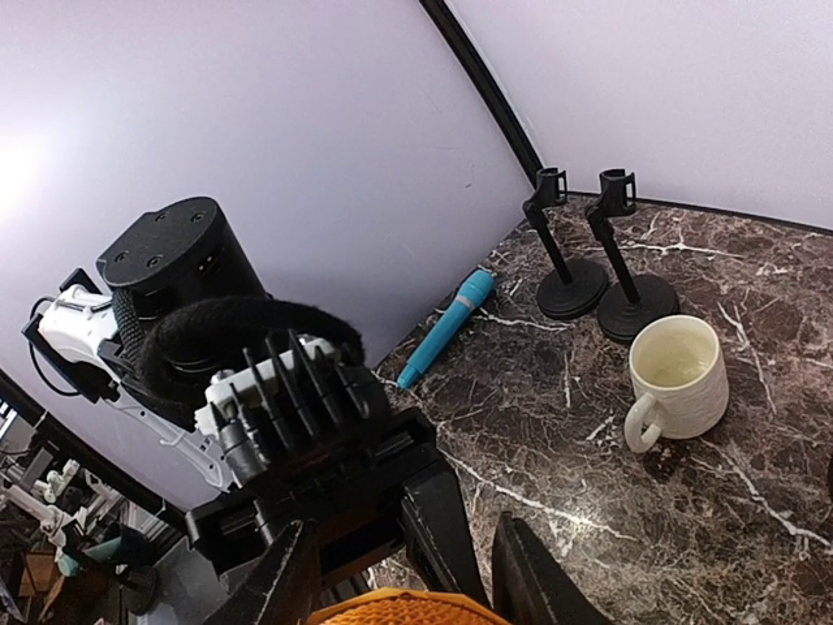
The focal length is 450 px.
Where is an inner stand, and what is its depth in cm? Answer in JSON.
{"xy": [574, 287], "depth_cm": 60.8}
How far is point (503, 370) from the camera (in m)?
0.603
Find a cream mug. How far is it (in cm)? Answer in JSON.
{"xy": [674, 361], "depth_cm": 39.4}
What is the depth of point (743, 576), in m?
0.250
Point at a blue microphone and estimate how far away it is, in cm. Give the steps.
Position in the image: (475, 289)
Opposite edges: (398, 386), (488, 273)
Span in pixels = sqrt((488 - 398)^2 + (386 - 273)^2) = 144 px
Physical span ≈ 23.5 cm
Depth = focal length * physical span / span in pixels = 450 * 23.5 / 144 = 73.4 cm
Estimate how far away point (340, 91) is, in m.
0.687
